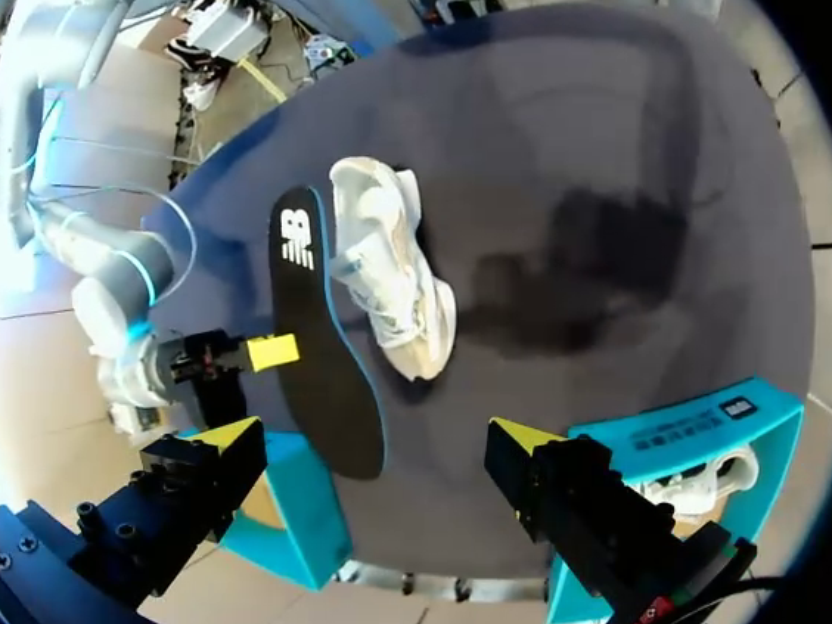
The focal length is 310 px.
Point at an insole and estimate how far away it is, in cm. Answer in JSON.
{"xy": [320, 328], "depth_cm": 24.0}
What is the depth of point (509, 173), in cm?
35.2
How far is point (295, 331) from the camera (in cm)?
25.0
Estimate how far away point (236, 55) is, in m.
1.570
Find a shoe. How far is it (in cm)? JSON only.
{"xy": [388, 260], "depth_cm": 30.3}
